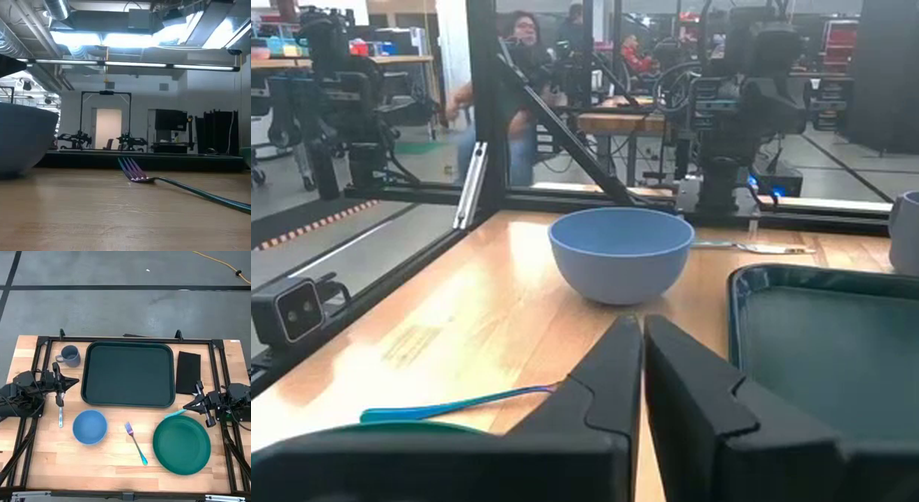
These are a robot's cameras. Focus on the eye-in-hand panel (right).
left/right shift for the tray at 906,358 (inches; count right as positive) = 10.0
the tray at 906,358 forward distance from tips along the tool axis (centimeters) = 25.4
